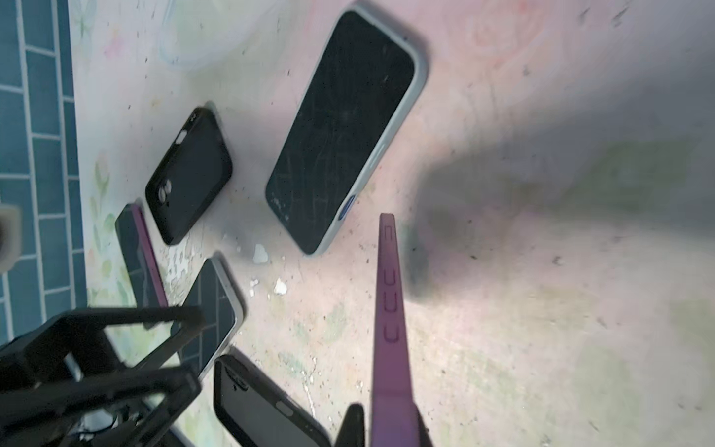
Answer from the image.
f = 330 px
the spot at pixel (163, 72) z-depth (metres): 0.382
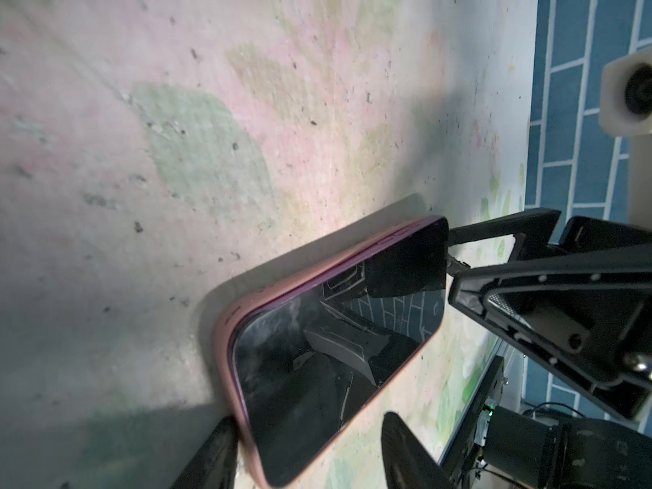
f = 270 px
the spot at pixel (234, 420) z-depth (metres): 0.085
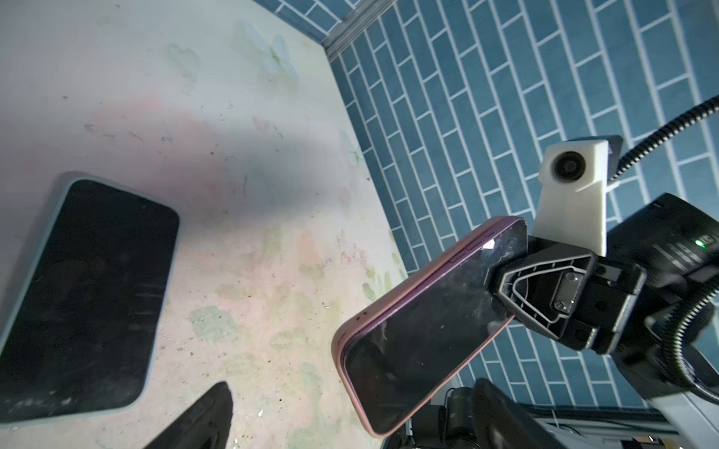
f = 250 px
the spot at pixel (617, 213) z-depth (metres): 0.488
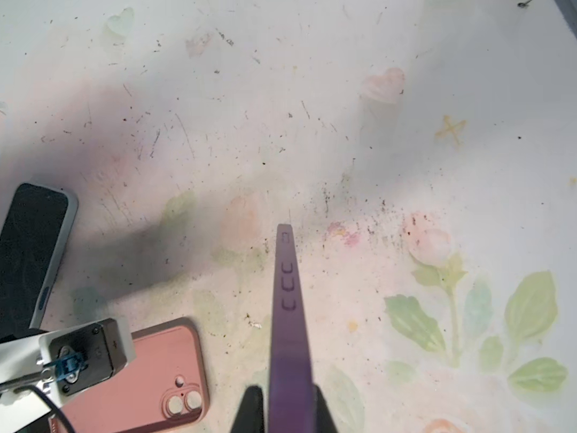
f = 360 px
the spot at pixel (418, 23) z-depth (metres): 0.329
